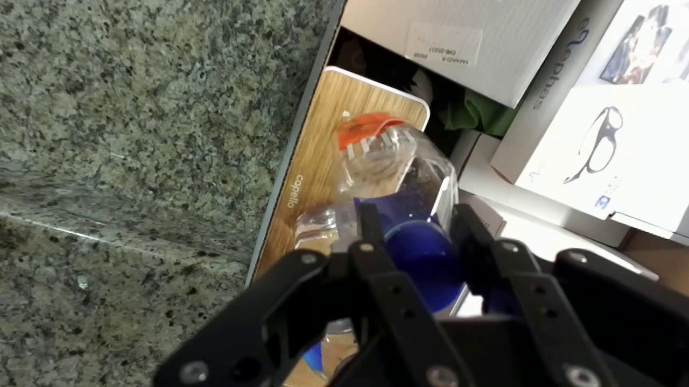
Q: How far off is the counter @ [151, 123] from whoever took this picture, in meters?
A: It's roughly 0.45 m from the lens.
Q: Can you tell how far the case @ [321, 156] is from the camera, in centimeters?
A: About 31 cm.
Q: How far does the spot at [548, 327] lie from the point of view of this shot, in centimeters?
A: About 8 cm.
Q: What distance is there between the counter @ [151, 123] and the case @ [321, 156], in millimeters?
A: Close to 249 mm.
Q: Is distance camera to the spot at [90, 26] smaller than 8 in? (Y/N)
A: N
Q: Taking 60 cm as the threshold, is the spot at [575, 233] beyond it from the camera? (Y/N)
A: N
